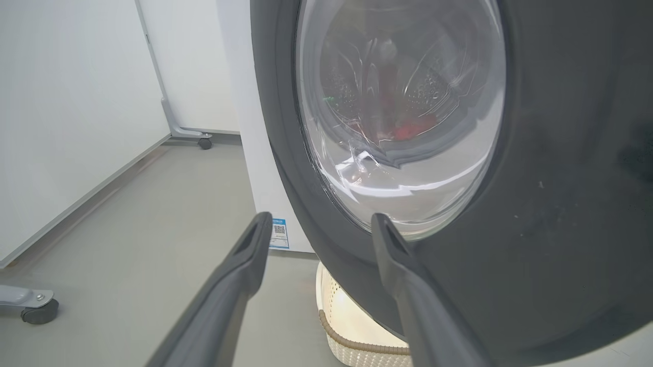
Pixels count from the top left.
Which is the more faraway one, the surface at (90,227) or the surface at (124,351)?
The surface at (90,227)

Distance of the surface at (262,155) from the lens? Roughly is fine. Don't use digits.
Forty-nine centimetres

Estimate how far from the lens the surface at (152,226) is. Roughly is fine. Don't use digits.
Seventy-five centimetres

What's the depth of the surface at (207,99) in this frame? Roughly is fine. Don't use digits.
One hundred eight centimetres

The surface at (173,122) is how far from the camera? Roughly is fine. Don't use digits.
One hundred fifteen centimetres

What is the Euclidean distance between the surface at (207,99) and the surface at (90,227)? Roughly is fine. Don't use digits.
Sixty-six centimetres

